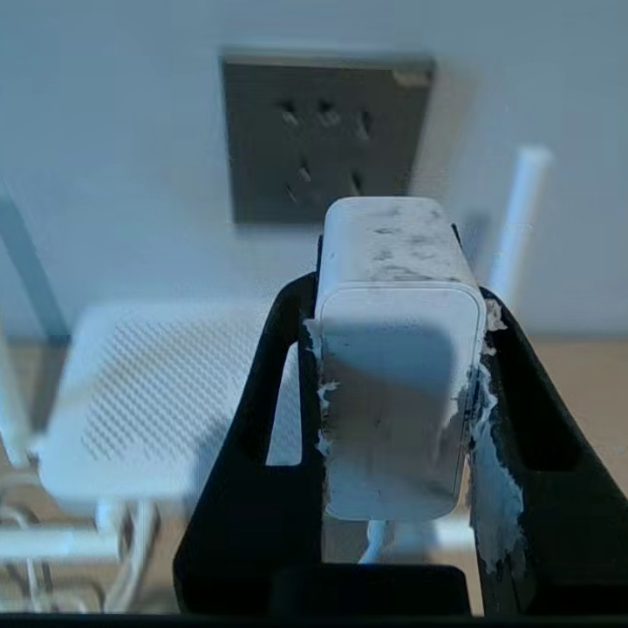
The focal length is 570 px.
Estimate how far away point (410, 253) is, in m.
0.110
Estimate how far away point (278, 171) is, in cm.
27.3
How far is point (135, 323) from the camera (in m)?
0.335
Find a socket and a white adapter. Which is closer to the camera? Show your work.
Socket: at (326, 136), depth ≈ 26.1 cm
White adapter: at (399, 393), depth ≈ 10.7 cm
Compare the depths: 10.7 < 26.1
Closer to the camera: white adapter
